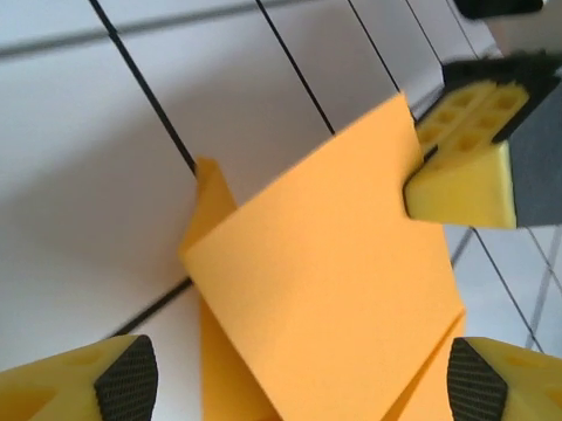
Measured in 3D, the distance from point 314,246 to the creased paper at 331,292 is 1.8 cm.
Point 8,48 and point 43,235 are 6.6 cm apart.
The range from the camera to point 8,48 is 15.6 cm.
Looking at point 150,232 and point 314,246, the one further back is point 150,232.
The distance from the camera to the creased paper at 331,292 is 15.3 cm.
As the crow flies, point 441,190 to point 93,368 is 13.0 cm.
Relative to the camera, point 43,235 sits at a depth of 14.7 cm.
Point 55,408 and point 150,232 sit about 10.9 cm from each other.
